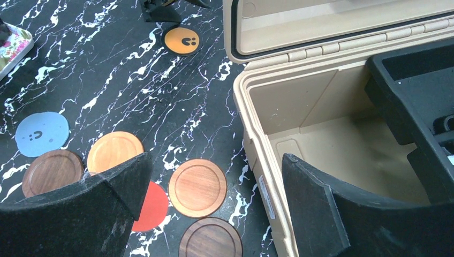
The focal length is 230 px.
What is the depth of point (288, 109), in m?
0.316
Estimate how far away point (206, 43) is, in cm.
47.7
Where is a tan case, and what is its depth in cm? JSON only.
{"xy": [306, 41], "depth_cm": 23.8}
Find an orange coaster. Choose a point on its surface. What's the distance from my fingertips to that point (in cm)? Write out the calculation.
Where the fingertips would meet: at (215, 158), depth: about 14.9 cm
Orange coaster: at (197, 184), depth: about 35.9 cm
Ahead = object depth - fingertip depth = 35.9 - 14.9 = 21.0 cm
Right of the fingertips: about -3.8 cm
Down from the fingertips: about 6.5 cm
Straight-line distance = sqrt(ahead^2 + right^2 + down^2) = sqrt(21.0^2 + (-3.8)^2 + 6.5^2) = 22.3 cm
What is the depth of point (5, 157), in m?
0.377
